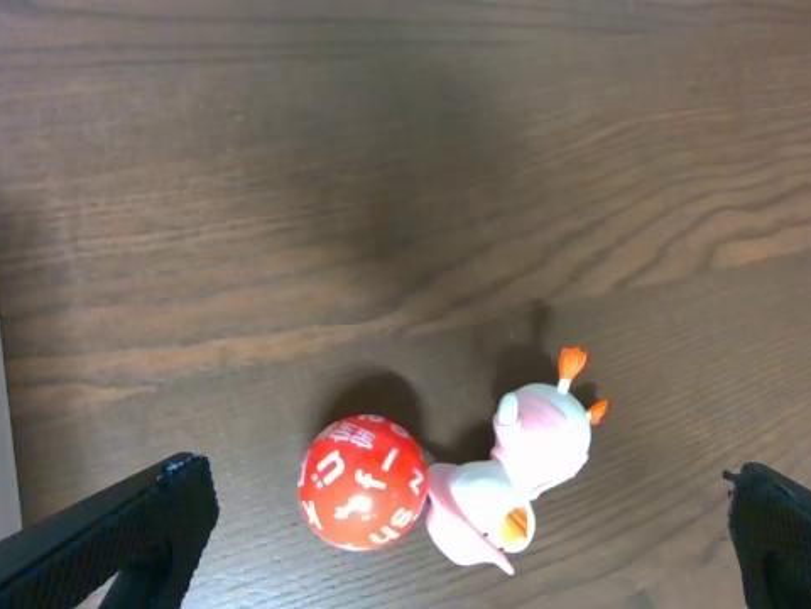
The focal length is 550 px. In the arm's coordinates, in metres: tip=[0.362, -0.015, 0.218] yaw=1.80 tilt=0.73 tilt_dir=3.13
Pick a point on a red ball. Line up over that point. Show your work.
Red ball: at (362, 484)
Going straight down, the gripper lands at: (390, 475)
Offset right in the picture ≈ -0.013 m
Offset up in the picture ≈ -0.004 m
Picture right, in the arm's axes = (cos(yaw), sin(yaw)) = (cos(1.80), sin(1.80)) = (-0.227, 0.974)
Picture up, in the arm's axes = (-sin(yaw), cos(yaw)) = (-0.974, -0.227)
Move = offset right × picture right + offset up × picture up = -0.013 × (-0.227, 0.974) + (-0.004) × (-0.974, -0.227) = (0.007, -0.012) m
New position = tip + move = (0.362, -0.015) + (0.007, -0.012) = (0.369, -0.027) m
Distance to move = √(0.007² + (-0.012)²) = 0.014 m
Already lined up (within 0.02 m)? 0.014 < 0.02, so yes
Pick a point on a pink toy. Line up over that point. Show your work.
Pink toy: at (482, 491)
Going straight down, the gripper lands at: (390, 475)
Offset right in the picture ≈ 0.047 m
Offset up in the picture ≈ -0.008 m
Picture right, in the arm's axes = (cos(yaw), sin(yaw)) = (cos(1.80), sin(1.80)) = (-0.227, 0.974)
Picture up, in the arm's axes = (-sin(yaw), cos(yaw)) = (-0.974, -0.227)
Move = offset right × picture right + offset up × picture up = 0.047 × (-0.227, 0.974) + (-0.008) × (-0.974, -0.227) = (-0.003, 0.048) m
New position = tip + move = (0.362, -0.015) + (-0.003, 0.048) = (0.359, 0.033) m
Distance to move = √((-0.003)² + 0.048²) = 0.048 m
Already lined up (within 0.02 m)? 0.048 ≥ 0.02, so no
